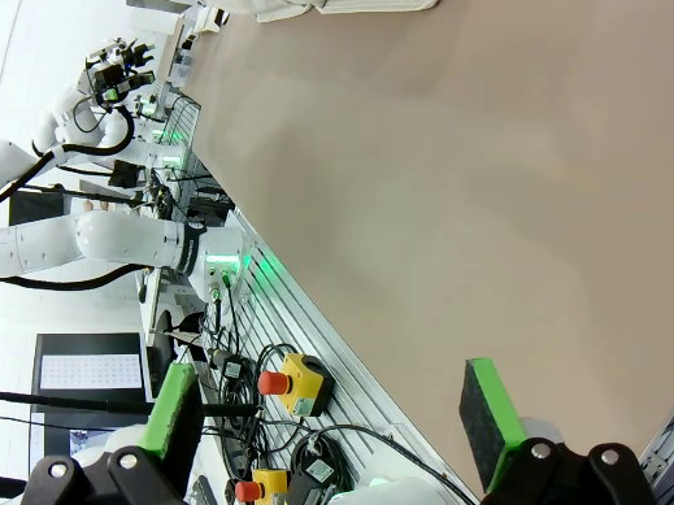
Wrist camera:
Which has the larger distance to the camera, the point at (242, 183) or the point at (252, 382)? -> the point at (252, 382)
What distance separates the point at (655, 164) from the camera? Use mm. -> 205 mm
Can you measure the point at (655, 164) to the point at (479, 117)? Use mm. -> 144 mm
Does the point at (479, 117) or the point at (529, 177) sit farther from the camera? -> the point at (479, 117)
